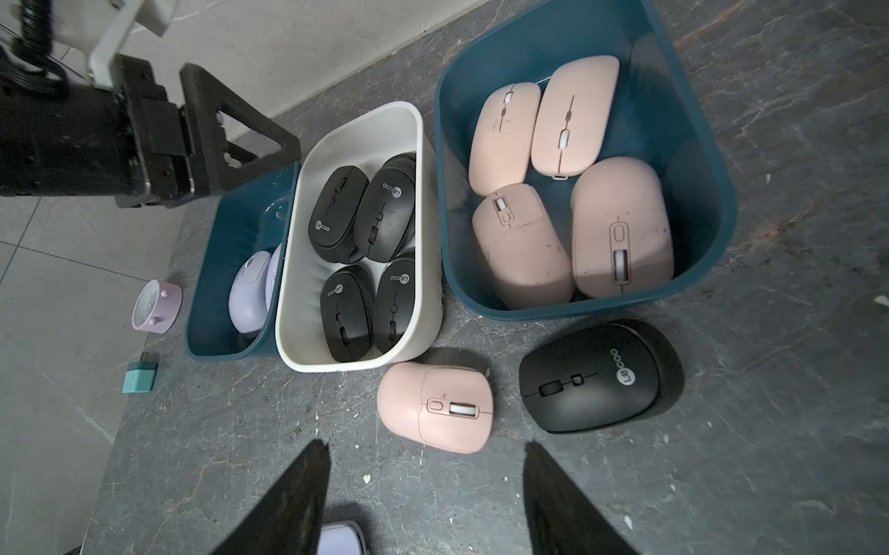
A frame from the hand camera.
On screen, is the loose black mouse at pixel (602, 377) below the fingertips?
No.

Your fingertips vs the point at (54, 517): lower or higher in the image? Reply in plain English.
In the image, the fingertips appear higher than the point at (54, 517).

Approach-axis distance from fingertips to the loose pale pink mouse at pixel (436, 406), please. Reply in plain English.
The remaining forward travel before the fingers are even with the loose pale pink mouse at pixel (436, 406) is 108 mm.

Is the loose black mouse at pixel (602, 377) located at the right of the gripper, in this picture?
yes

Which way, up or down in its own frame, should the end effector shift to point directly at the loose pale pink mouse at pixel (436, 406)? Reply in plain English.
In the tool frame, the vertical direction toward the loose pale pink mouse at pixel (436, 406) is down.

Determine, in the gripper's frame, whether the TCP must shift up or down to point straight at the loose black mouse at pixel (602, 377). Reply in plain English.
To aim directly at the loose black mouse at pixel (602, 377), the end effector must shift, in its own frame, down.

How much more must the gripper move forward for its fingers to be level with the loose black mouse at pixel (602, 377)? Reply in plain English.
The gripper's remaining advance to be level with the loose black mouse at pixel (602, 377) is 86 mm.

